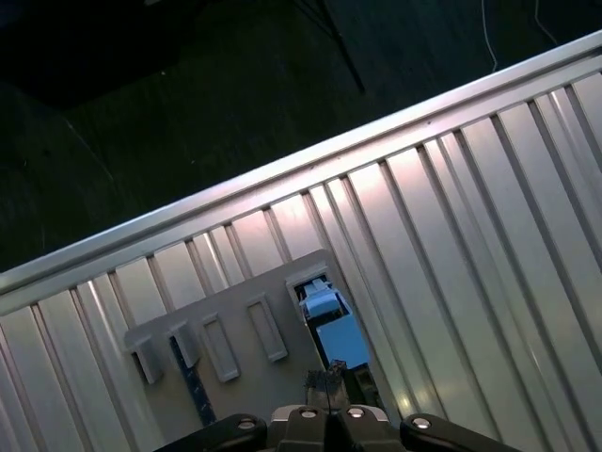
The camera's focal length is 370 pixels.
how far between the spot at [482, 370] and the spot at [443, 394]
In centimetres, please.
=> 4.3 centimetres
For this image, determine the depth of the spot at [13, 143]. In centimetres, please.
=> 115.9 centimetres
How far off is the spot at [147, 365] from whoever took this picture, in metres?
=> 0.316 metres
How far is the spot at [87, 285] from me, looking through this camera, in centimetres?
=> 34.7 centimetres
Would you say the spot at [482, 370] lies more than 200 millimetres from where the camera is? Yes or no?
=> yes
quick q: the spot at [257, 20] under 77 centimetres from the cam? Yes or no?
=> no
